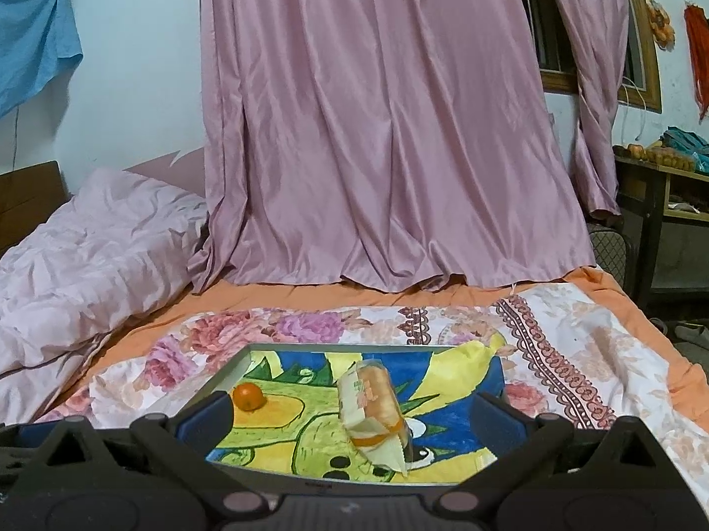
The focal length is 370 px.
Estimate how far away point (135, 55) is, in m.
1.106
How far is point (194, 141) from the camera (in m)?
1.261
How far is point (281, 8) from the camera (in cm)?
82.3
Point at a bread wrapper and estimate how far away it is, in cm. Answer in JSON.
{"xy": [371, 414], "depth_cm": 31.3}
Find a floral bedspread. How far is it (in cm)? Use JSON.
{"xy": [570, 360], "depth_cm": 44.9}
